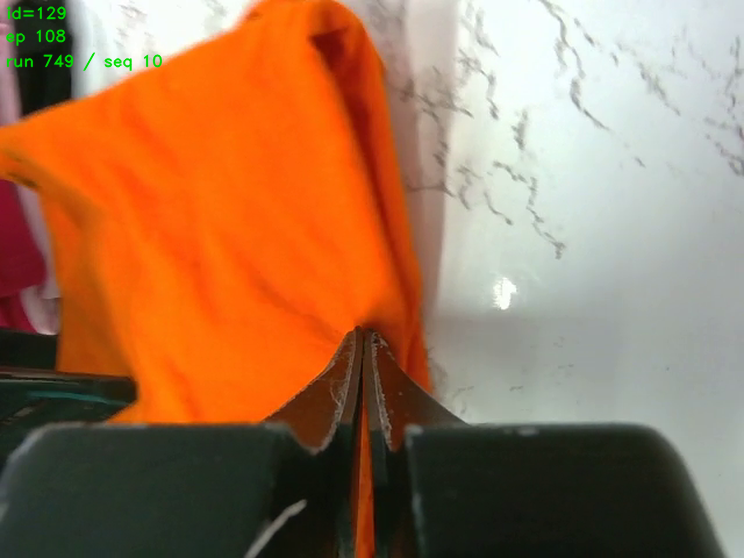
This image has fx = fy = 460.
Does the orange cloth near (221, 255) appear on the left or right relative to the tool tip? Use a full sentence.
Relative to my fingers, the orange cloth near (221, 255) is on my left.
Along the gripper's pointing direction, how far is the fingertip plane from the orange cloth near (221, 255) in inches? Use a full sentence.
The along-axis distance from the fingertips to the orange cloth near (221, 255) works out to 1.6 in.
